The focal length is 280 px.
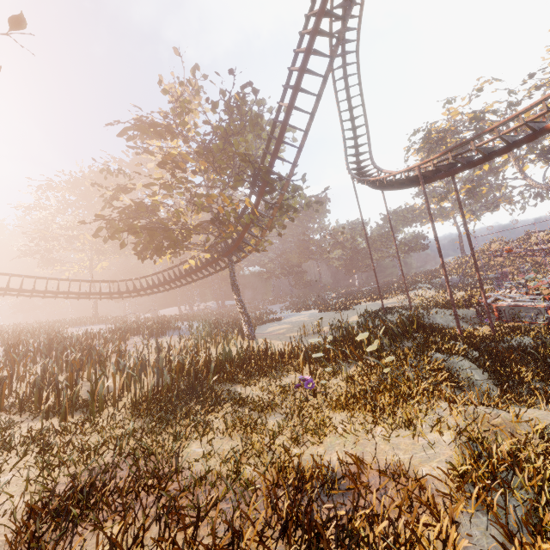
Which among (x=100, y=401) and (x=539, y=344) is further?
(x=539, y=344)

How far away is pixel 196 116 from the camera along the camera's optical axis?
2203 cm

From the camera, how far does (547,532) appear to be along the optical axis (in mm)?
3182

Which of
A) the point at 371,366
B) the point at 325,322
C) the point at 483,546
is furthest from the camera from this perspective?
the point at 325,322

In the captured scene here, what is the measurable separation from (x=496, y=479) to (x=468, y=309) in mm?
18718

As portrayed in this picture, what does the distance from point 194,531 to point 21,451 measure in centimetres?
521

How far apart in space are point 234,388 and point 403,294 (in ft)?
97.1

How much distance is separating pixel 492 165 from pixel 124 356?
78748 mm

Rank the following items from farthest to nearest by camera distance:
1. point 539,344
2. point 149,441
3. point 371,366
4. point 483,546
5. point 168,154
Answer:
point 168,154, point 539,344, point 371,366, point 149,441, point 483,546

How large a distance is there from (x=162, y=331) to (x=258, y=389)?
17.7m

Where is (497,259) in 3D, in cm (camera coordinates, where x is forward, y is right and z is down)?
(4653, 3759, -269)

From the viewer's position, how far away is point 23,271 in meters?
63.8

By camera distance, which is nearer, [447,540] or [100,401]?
[447,540]

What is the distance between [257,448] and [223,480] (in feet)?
4.66

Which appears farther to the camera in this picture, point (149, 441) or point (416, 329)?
point (416, 329)

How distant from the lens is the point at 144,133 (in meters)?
17.1

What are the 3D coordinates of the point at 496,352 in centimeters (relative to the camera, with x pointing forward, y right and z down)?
(1159, 933, 328)

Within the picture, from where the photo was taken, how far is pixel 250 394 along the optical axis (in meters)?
9.17

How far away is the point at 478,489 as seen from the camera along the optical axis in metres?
3.74

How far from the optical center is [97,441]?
5.79m

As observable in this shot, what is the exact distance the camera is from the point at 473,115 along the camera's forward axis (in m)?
37.1

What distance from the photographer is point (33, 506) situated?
3.61 m

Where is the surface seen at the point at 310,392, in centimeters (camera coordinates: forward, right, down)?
(913, 118, 390)
